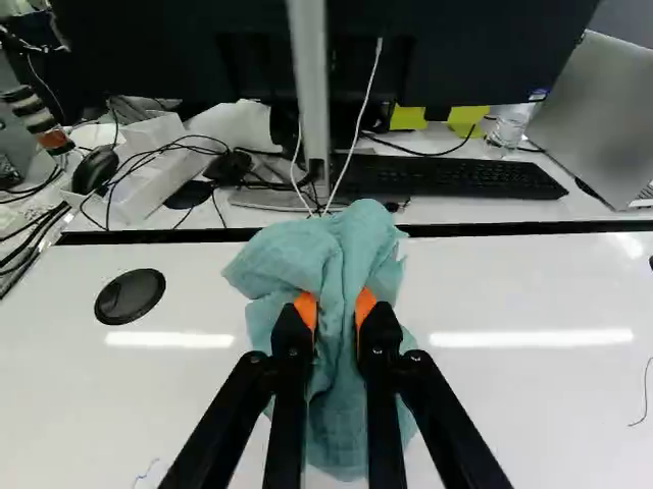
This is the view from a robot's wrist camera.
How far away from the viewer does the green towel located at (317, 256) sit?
About 14.7 centimeters

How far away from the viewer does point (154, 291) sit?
About 33.2 centimeters

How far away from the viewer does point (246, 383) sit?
About 10.9 centimeters

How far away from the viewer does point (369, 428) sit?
About 9.1 centimeters

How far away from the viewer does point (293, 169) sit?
About 49.5 centimeters

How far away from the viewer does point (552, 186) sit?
About 44.6 centimeters

